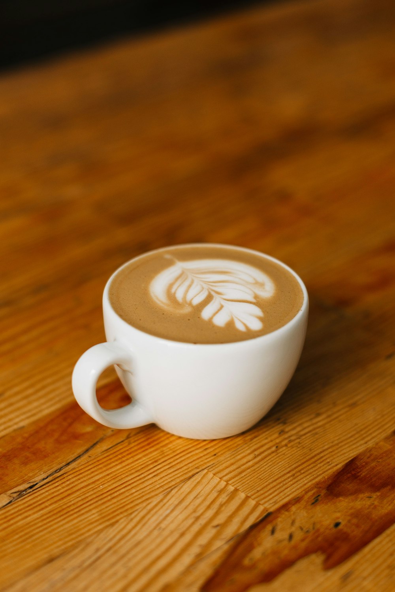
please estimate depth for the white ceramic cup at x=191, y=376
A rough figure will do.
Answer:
43cm
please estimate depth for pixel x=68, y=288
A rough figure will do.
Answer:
61cm
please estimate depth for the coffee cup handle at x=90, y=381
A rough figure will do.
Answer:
44cm
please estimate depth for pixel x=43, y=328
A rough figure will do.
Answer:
57cm
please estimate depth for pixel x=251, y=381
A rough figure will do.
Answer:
44cm
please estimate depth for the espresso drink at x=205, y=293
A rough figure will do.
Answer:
47cm
